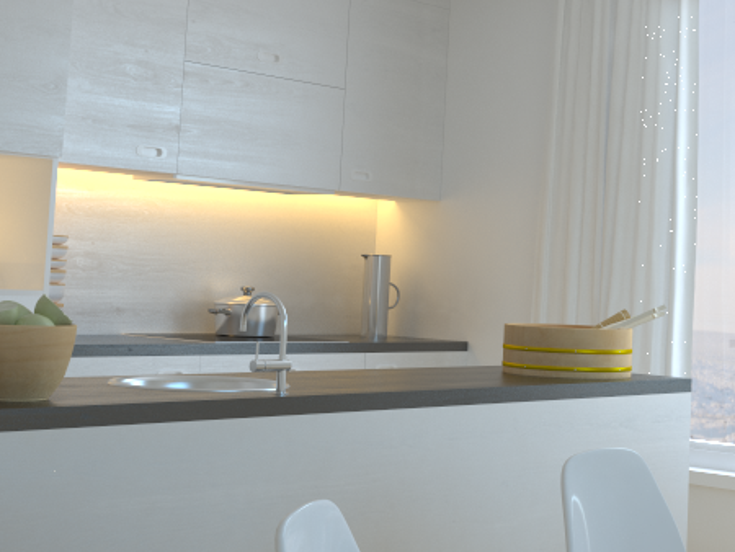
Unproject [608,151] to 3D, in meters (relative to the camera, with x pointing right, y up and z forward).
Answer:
(0.94, 0.48, 5.57)

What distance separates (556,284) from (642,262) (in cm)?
45

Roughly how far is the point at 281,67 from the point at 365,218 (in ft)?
3.58

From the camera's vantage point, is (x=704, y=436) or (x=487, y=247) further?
(x=487, y=247)

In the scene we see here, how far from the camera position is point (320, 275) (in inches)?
252

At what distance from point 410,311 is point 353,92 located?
106 cm

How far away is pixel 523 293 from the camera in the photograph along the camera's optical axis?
19.6 ft

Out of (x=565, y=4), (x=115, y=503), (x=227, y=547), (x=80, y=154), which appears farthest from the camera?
(x=565, y=4)

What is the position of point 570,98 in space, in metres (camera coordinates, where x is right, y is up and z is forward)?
(0.82, 0.71, 5.76)

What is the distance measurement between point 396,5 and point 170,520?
3.61 m

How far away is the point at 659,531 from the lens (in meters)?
2.80

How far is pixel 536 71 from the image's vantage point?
5968mm

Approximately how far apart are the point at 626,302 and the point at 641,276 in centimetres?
12

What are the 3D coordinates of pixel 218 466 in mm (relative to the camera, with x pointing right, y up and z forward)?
(-293, -376, 2991)

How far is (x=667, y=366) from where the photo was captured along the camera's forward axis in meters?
5.35

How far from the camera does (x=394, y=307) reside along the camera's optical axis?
652 centimetres

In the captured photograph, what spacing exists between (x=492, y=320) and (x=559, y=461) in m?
2.36

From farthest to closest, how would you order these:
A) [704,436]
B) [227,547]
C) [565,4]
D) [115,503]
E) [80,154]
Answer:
[565,4] > [704,436] > [80,154] > [227,547] > [115,503]

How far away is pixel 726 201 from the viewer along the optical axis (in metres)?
5.39

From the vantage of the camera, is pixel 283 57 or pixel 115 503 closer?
pixel 115 503

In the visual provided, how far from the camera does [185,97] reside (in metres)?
5.37

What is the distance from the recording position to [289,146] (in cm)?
573

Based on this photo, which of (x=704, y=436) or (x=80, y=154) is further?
(x=704, y=436)
